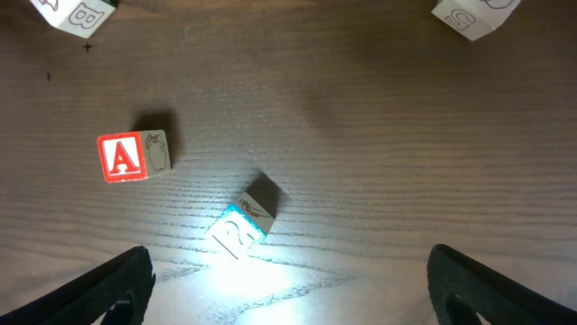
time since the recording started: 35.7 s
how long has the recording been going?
it's been going for 35.7 seconds.
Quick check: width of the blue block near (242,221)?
I'd estimate 3.7 cm.
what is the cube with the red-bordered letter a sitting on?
it's sitting on a brown wooden surface.
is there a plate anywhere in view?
no, there's no plate
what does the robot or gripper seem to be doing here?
probably picking up or moving letter blocks
